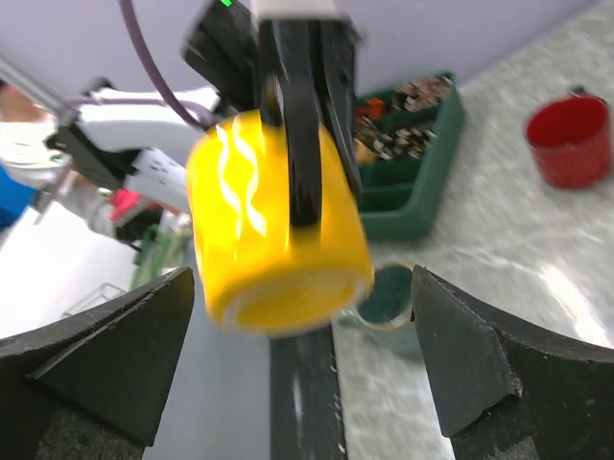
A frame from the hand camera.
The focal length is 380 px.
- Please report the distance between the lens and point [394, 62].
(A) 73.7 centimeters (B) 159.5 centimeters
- (A) 73.7 centimeters
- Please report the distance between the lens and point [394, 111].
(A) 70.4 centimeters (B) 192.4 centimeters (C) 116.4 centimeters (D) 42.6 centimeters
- (A) 70.4 centimeters
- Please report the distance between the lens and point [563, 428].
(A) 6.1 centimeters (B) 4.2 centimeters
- (A) 6.1 centimeters
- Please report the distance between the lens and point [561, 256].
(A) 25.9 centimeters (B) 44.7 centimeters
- (B) 44.7 centimeters
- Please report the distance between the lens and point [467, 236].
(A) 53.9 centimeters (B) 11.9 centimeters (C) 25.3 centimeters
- (A) 53.9 centimeters
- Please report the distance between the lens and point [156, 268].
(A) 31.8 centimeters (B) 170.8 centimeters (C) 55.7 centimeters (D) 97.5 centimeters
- (D) 97.5 centimeters
